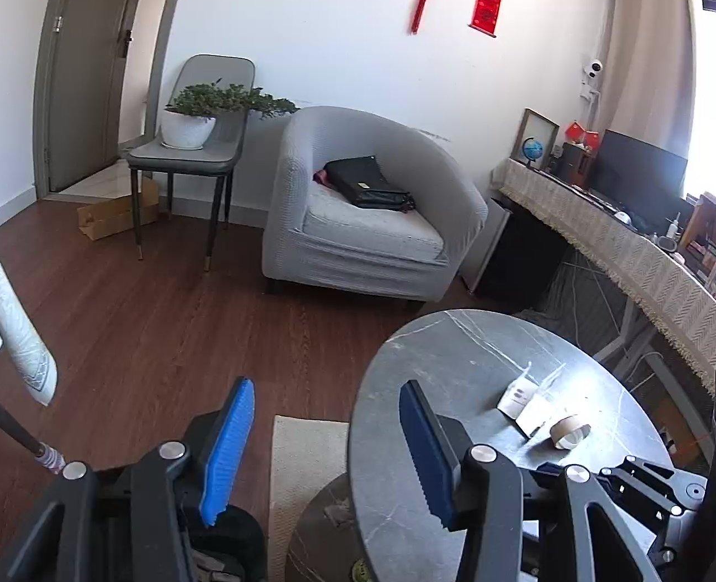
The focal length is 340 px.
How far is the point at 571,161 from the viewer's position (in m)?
1.459

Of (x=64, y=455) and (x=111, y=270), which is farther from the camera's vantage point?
(x=111, y=270)

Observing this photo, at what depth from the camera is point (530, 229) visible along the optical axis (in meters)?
1.507

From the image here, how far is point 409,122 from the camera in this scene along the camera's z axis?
145.6 cm

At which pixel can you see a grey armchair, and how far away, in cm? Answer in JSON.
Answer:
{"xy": [355, 219], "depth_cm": 106.3}

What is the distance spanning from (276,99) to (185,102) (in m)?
0.389

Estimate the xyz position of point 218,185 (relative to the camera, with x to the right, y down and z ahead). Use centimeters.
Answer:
(-48.5, -37.7, 109.4)

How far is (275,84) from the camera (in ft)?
4.209

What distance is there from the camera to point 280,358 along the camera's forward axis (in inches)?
38.62

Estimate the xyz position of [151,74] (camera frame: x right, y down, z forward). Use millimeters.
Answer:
(-927, -1027, 1139)

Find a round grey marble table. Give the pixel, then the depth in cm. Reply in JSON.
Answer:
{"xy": [438, 353], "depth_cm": 35.3}

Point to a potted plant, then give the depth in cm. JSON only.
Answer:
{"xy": [188, 124], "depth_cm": 101.5}

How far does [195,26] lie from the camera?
3.474ft

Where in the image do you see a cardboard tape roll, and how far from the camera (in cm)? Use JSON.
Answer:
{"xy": [570, 431], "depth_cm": 25.8}

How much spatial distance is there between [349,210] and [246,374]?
24.21 inches

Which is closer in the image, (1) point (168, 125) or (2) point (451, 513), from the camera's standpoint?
(2) point (451, 513)

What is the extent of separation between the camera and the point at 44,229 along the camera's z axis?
3.657ft

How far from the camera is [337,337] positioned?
1.138 meters

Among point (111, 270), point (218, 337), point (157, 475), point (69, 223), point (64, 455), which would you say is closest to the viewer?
point (157, 475)

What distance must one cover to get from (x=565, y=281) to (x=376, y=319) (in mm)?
1121

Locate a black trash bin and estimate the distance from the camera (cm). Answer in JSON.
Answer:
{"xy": [250, 531], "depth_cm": 36.1}

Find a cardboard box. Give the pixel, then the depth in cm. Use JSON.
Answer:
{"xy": [116, 214], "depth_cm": 129.5}

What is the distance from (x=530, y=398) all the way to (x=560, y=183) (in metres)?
1.257
